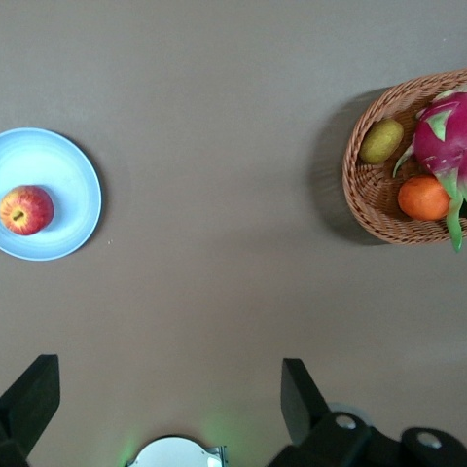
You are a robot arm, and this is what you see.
The apple is roughly 2.8 inches across.
From where the picture was taken, the plate is about 22.7 inches away.
As the crow flies, the apple located at [26, 209] to the plate located at [65, 170] is 3.5 inches.
